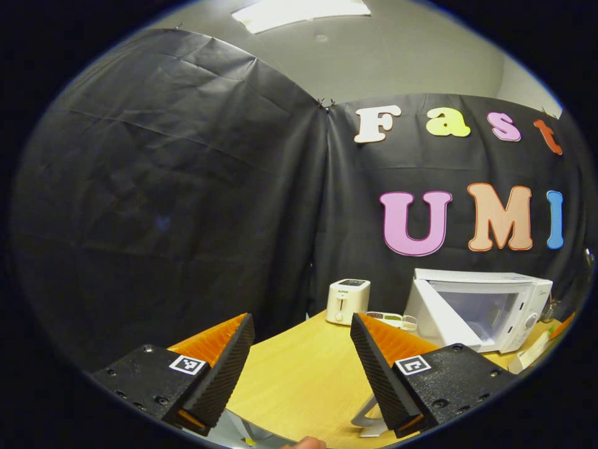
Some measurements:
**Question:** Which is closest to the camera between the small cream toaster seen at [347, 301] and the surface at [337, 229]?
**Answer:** The small cream toaster seen at [347, 301].

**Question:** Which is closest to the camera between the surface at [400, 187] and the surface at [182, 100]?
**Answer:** The surface at [182, 100].

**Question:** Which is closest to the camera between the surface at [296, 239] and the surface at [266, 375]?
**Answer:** The surface at [266, 375].

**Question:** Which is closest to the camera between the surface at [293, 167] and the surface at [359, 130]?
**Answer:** The surface at [293, 167].

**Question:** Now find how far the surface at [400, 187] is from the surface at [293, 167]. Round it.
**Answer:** ~47 centimeters.

